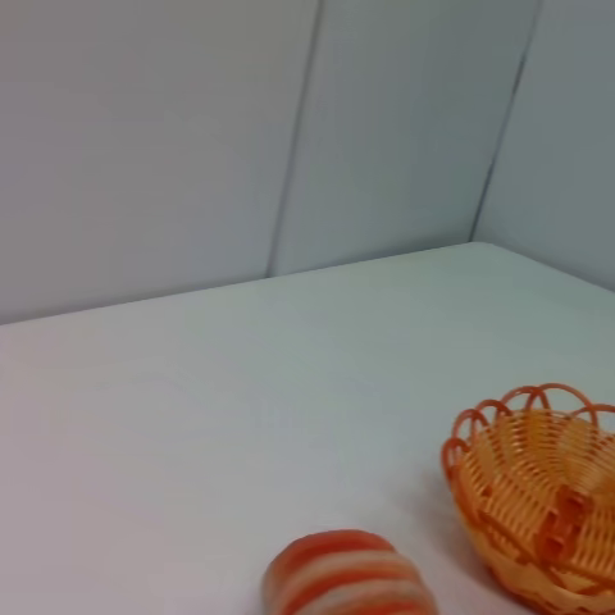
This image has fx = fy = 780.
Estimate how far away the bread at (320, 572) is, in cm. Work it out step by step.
Actual span ≈ 5.3 cm
Edges: (265, 572), (418, 572)
Apparent span = 418 − 265 = 153 px
Depth = focal length × actual span ÷ apparent span = 780 × 5.3 ÷ 153 = 27.0 cm
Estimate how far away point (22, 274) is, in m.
0.43
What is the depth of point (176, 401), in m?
0.41
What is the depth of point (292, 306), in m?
0.57
